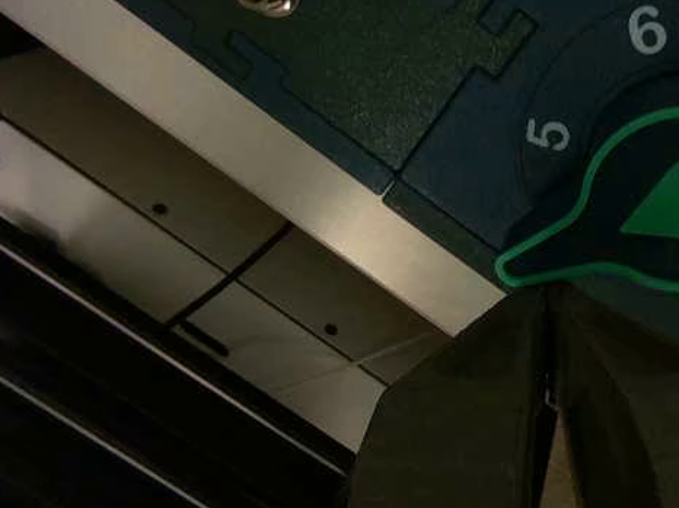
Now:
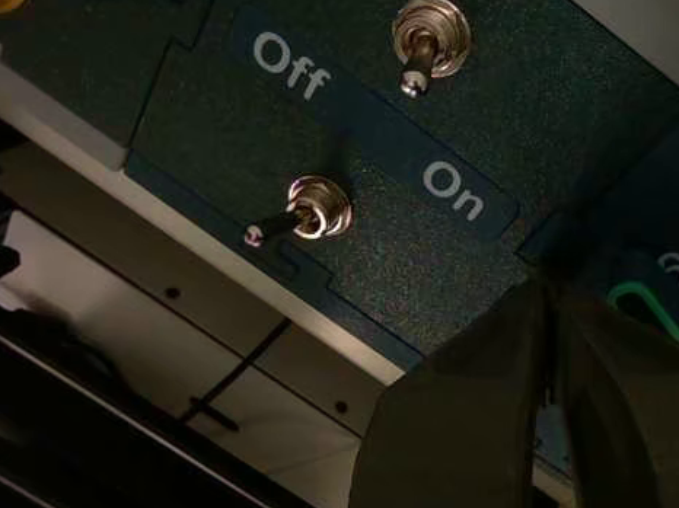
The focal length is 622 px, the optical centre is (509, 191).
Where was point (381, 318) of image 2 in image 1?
[337, 118]
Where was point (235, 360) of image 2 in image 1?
[220, 275]
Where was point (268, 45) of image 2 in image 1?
out of view
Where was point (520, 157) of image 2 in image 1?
out of view
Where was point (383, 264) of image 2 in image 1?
[338, 48]
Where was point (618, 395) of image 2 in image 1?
on the gripper
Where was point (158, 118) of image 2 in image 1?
out of view
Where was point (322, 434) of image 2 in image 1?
[312, 356]
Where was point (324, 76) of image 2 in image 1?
out of view
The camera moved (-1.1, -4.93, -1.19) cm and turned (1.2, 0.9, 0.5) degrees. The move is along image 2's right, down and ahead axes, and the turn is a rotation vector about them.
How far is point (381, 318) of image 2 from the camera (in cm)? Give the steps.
Same point in image 1: (337, 118)
Lens distortion: small
With the camera's turn undone = (337, 118) rotated by (-1.2, -0.9, -0.5) degrees = (326, 132)
Disparity in y = 132 - 318 = -186 px
Pixels from centre = 132 - 191 = -59 px
Depth = (focal length × move down - pixels from centre × move ahead) / disparity = (622 × (-4.93) - (-59) × (-1.19)) / (-186) = (-3066.46 - 70.21) / (-186) = -3136.67 / (-186) = 16.9 cm
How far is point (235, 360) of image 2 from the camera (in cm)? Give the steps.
Same point in image 1: (220, 275)
Lens distortion: small
With the camera's turn undone = (220, 275) rotated by (-1.2, -0.9, -0.5) degrees = (208, 292)
Disparity in y = 292 - 360 = -68 px
Pixels from centre = 292 - 191 = 101 px
Depth = (focal length × move down - pixels from centre × move ahead) / disparity = (622 × (-4.93) - 101 × (-1.19)) / (-68) = (-3066.46 - (-120.19)) / (-68) = -2946.27 / (-68) = 43.3 cm
